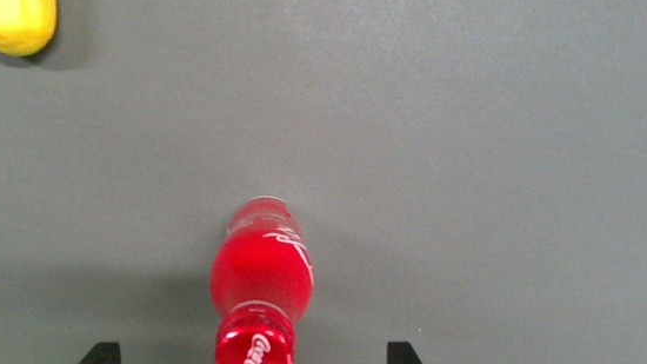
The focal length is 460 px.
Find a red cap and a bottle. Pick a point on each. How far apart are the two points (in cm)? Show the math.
Red cap: at (254, 335), depth: about 14.6 cm
Bottle: at (262, 273), depth: about 19.2 cm
Difference across the image: about 1.2 cm
Depth difference = 19.2 - 14.6 = 4.6 cm
Straight-line distance = sqrt(difference across the image^2 + depth difference^2) = sqrt(1.2^2 + 4.6^2) = 4.8 cm
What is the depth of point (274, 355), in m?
0.146
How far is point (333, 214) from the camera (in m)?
0.330
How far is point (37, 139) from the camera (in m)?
0.316
